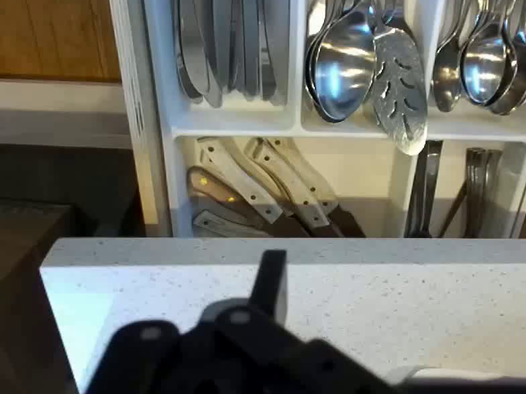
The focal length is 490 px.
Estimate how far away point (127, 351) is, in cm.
10.1
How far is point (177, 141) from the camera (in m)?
0.471
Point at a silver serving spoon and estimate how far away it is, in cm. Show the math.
Location: (344, 57)
Edge pixels: (315, 50), (375, 50)
Apparent size = 375 − 315 = 60 px
Actual size ≈ 5.3 cm
Distance = focal length × actual size / apparent size = 490 × 5.3 / 60 = 43.3 cm
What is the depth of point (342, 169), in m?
0.533
